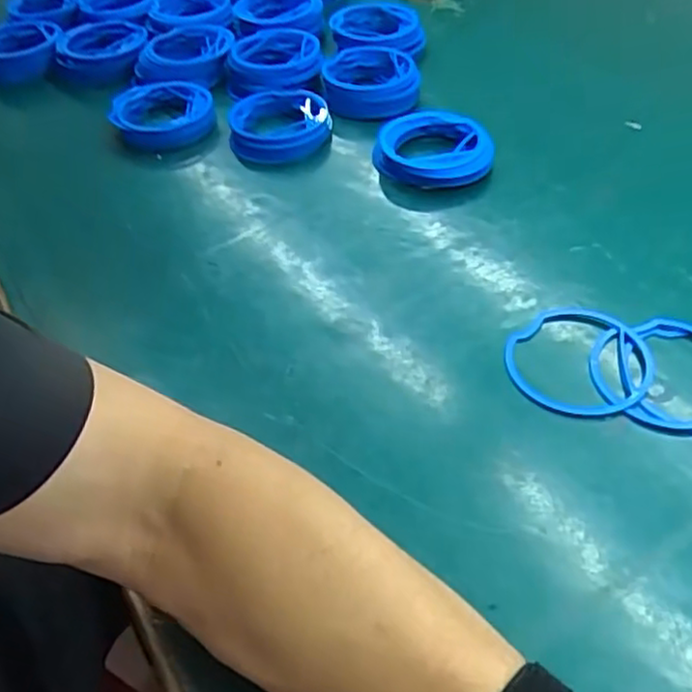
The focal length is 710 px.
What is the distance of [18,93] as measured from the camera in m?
0.823

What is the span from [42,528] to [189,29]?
68.2 centimetres

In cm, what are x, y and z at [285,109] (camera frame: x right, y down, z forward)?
(-6.1, -23.9, 71.8)

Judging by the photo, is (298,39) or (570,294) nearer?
(570,294)

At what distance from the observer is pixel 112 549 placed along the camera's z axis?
0.973 ft

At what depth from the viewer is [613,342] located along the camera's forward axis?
0.486 meters

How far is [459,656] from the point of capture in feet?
0.840

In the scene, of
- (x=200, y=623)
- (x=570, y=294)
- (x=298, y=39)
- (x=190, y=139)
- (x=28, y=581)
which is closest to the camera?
(x=200, y=623)

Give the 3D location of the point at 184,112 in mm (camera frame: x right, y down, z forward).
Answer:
(-165, -238, 721)

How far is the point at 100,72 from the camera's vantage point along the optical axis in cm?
78.1

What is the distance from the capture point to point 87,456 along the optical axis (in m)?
0.277

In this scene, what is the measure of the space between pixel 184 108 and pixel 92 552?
1.783 ft

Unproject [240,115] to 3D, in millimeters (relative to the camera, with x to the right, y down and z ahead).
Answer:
(-105, -228, 700)

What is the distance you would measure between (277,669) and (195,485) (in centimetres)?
7.9

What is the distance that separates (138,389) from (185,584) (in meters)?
0.085

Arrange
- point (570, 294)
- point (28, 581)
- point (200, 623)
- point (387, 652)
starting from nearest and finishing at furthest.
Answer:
point (387, 652) < point (200, 623) < point (570, 294) < point (28, 581)

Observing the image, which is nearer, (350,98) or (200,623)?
(200,623)

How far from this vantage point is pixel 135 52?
791mm

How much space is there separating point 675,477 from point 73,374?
0.363 m

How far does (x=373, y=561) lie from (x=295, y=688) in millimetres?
60

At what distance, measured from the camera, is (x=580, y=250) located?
55.0 cm

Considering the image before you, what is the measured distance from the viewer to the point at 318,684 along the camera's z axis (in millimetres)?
273

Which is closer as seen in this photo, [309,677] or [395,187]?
[309,677]
